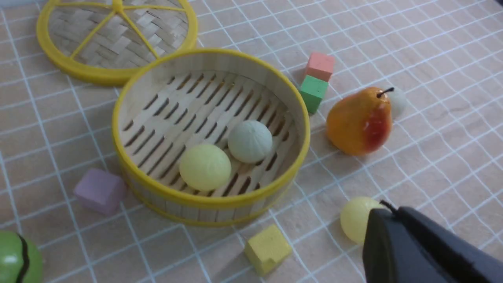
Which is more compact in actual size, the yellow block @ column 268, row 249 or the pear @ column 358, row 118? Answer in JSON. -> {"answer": "yellow block"}
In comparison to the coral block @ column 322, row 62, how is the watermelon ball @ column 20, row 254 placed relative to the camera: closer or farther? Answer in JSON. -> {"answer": "closer"}
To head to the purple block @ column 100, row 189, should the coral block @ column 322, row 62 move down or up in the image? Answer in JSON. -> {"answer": "down"}
